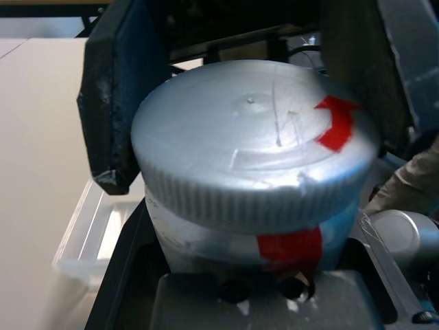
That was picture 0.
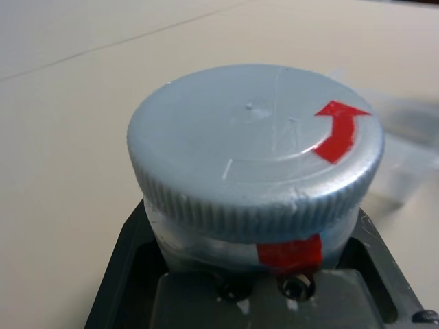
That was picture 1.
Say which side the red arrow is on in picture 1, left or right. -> right
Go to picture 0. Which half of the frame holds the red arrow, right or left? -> right
